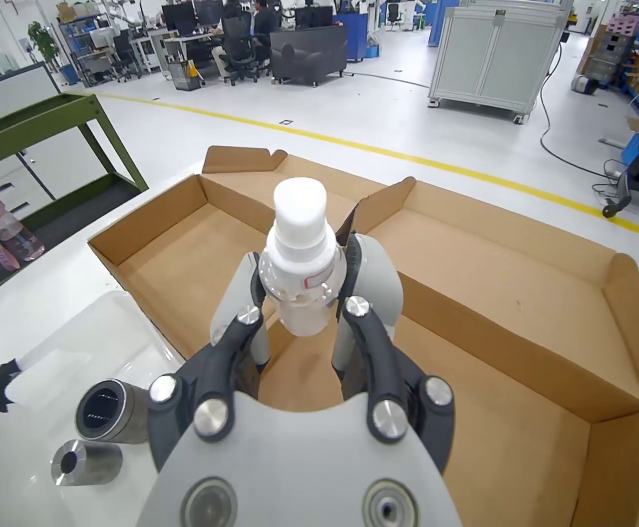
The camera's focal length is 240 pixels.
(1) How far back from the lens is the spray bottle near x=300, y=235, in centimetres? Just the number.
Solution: 7.9
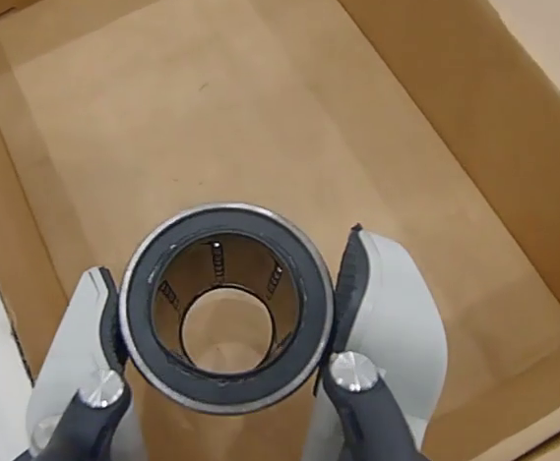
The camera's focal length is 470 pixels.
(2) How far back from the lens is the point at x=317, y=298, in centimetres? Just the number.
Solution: 11.0
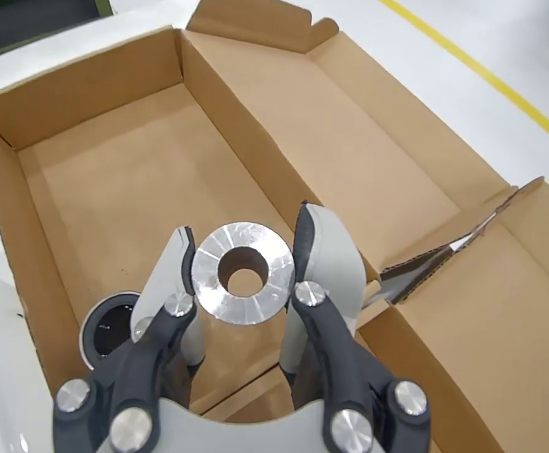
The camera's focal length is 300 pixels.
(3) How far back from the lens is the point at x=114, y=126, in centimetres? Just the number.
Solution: 31.5
